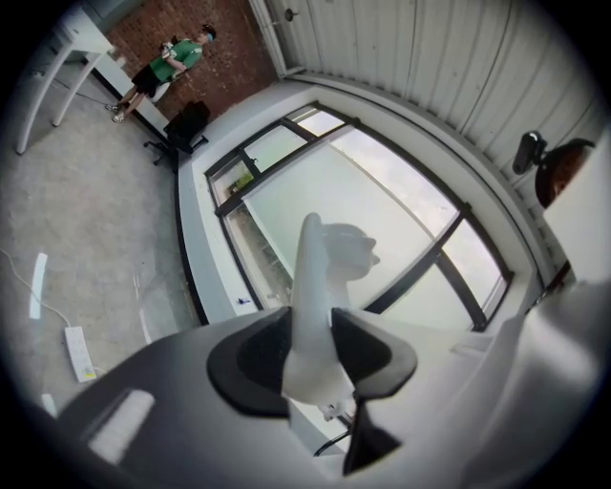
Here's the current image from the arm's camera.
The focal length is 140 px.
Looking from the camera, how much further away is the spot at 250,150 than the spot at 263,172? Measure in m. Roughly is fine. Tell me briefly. 0.3 metres behind.
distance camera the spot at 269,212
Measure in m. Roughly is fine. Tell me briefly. The camera is 1.3 metres from the spot at 269,212.
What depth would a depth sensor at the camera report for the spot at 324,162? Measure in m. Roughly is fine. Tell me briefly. Around 1.4 metres.
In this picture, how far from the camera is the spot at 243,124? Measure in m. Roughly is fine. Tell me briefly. 1.5 metres.
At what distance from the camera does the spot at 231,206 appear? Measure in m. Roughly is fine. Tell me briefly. Depth: 1.4 metres.
